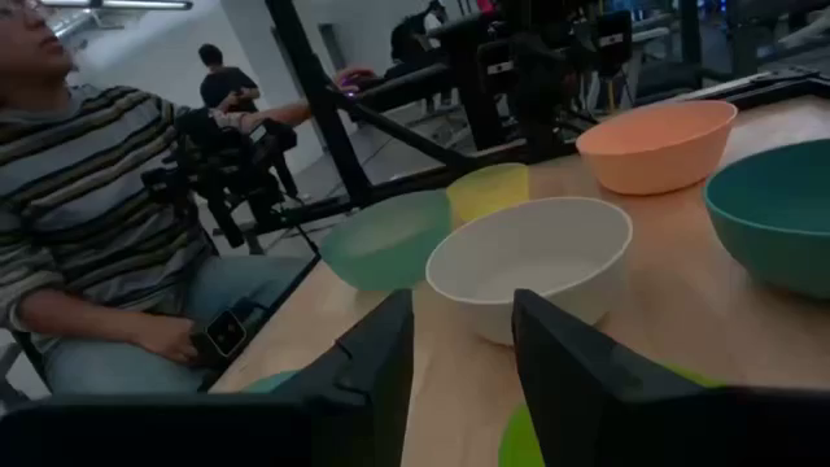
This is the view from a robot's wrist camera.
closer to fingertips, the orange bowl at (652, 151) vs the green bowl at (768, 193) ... The green bowl.
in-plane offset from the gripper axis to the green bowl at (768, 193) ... 266 mm right, 30 mm down.
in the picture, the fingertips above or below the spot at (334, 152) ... Below.
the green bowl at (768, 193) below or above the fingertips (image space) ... Above.
